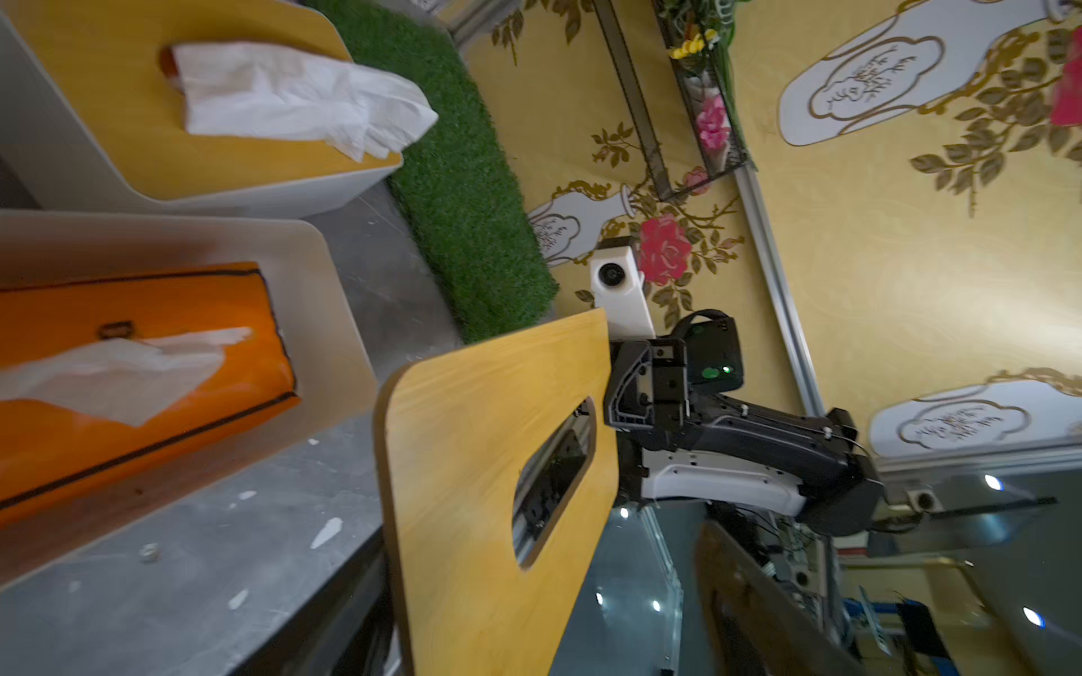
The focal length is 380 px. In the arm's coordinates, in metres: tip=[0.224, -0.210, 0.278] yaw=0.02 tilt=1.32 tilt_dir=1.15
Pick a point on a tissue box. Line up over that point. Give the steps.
Tissue box: at (178, 297)
Where the gripper would land: (134, 576)
Gap right in the picture ≈ -0.060 m, ignoring height (the point only appears right of the landing spot because of the viewpoint)
Gap up in the picture ≈ 0.109 m
Picture right, in the arm's axes = (cos(yaw), sin(yaw)) = (cos(0.02), sin(0.02)) = (1.000, 0.020)
Picture up, in the arm's axes = (-sin(yaw), cos(yaw)) = (-0.020, 1.000)
Move = gap right * picture right + gap up * picture up = -0.060 * (1.000, 0.020) + 0.109 * (-0.020, 1.000) = (-0.062, 0.108) m
Target = tip + move = (0.224, -0.210) + (-0.062, 0.108) = (0.162, -0.102) m
Distance to move = sqrt((-0.062)^2 + 0.108^2) = 0.125 m
Lined up before moving (within 0.02 m)? 0.125 >= 0.02, so no
